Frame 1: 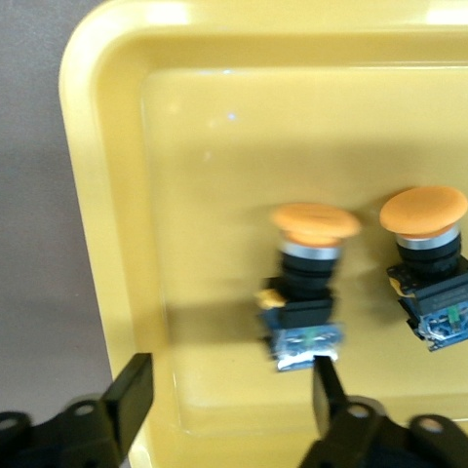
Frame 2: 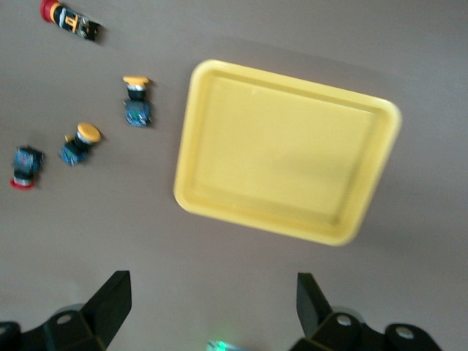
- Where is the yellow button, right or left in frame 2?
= left
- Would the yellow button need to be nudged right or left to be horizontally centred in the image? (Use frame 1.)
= left
